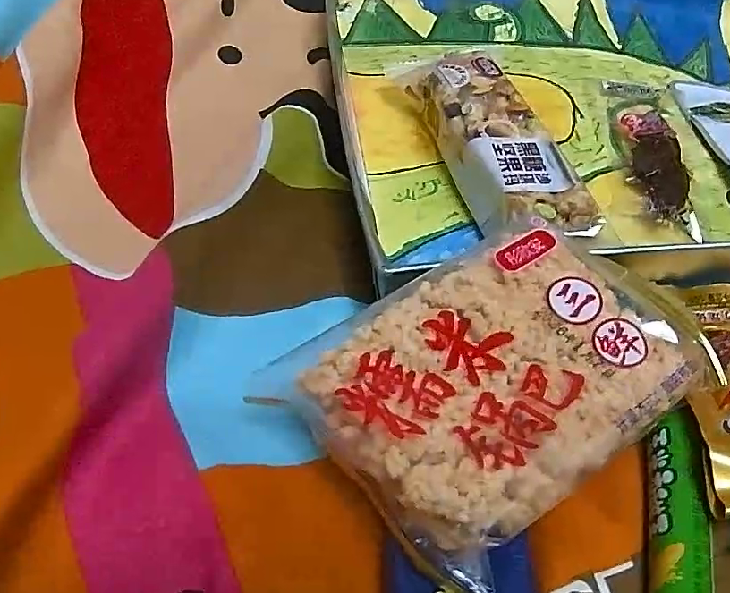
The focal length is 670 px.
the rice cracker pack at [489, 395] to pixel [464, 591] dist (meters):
0.049
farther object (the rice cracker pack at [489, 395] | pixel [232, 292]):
pixel [232, 292]
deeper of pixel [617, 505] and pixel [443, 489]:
pixel [617, 505]
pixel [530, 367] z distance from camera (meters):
0.169
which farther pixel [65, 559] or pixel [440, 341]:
pixel [440, 341]
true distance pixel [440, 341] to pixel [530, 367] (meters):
0.025
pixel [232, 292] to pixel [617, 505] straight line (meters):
0.142
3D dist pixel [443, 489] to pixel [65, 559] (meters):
0.097
